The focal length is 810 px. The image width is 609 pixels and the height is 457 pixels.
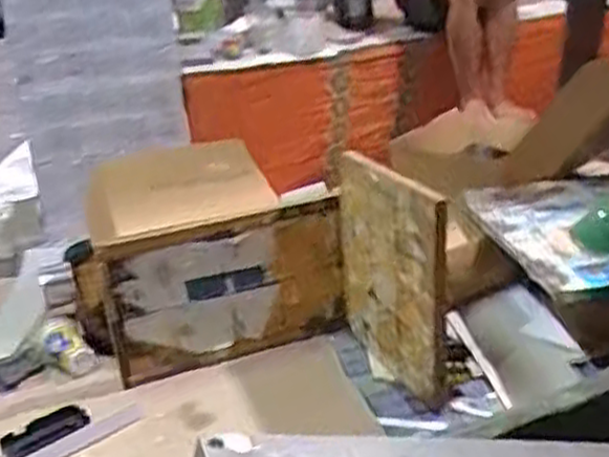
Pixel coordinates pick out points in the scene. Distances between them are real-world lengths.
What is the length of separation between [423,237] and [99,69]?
6.630 ft

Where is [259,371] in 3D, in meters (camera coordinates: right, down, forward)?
(-0.064, 0.204, 1.157)

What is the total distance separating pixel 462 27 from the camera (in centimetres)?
276.0

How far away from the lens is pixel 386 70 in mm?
2852

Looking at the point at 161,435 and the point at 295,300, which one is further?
the point at 295,300

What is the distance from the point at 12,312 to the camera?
4.615 feet

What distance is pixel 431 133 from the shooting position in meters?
1.803

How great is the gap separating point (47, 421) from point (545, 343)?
68.2 cm

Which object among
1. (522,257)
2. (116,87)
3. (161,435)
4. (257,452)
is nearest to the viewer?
(257,452)

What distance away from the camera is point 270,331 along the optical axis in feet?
4.003

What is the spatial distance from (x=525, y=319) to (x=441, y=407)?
224 mm

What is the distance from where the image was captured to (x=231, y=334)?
1.193 m

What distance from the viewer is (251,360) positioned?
1193 mm

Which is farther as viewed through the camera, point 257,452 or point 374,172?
point 374,172

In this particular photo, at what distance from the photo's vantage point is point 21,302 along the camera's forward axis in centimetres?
137.5

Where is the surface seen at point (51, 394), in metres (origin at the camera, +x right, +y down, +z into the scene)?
(-0.358, 0.236, 1.138)

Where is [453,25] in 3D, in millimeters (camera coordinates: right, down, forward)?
(496, -677, 2730)

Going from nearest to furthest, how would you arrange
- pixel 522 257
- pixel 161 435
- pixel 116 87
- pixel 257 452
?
1. pixel 257 452
2. pixel 161 435
3. pixel 522 257
4. pixel 116 87

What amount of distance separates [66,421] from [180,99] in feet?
6.358

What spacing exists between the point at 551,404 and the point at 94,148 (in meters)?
2.239

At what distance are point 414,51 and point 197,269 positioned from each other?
1892 millimetres

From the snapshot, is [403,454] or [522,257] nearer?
[403,454]

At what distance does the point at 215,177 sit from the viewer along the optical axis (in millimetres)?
1378
